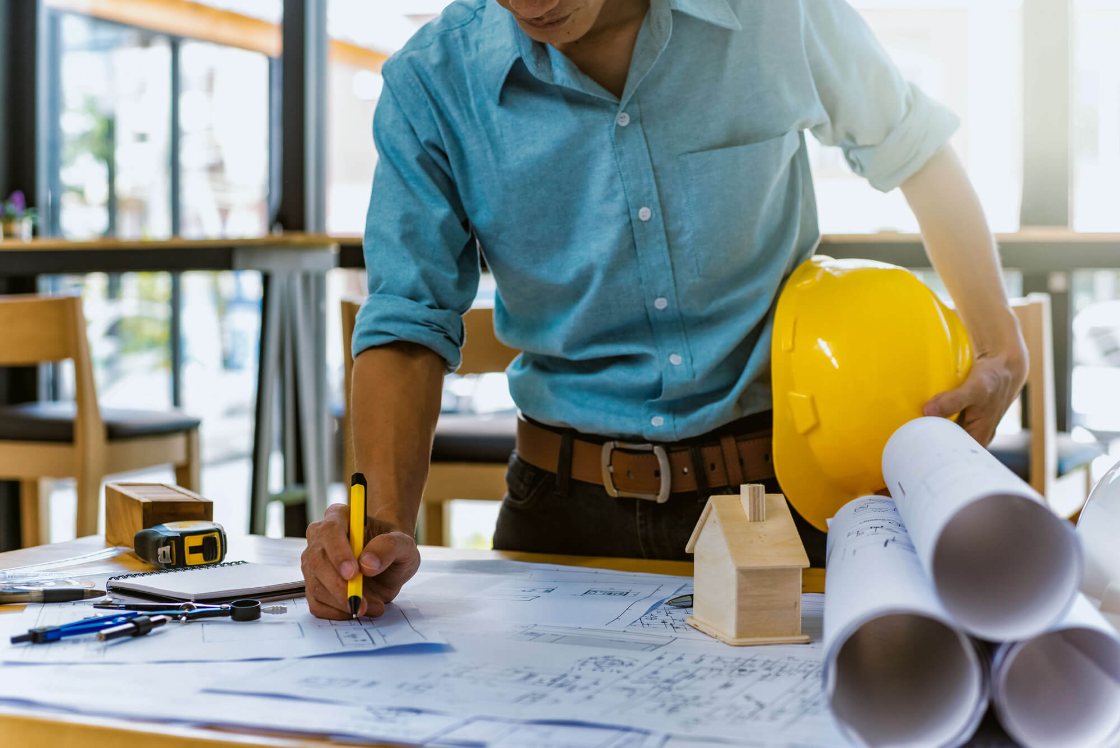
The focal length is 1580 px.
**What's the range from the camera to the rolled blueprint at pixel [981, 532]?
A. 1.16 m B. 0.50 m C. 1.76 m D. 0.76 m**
A.

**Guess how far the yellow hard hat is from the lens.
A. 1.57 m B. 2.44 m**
A.

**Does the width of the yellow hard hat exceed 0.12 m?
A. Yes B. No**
A.

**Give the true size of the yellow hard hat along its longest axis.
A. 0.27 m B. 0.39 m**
A.

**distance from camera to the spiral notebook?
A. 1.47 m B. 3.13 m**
A.

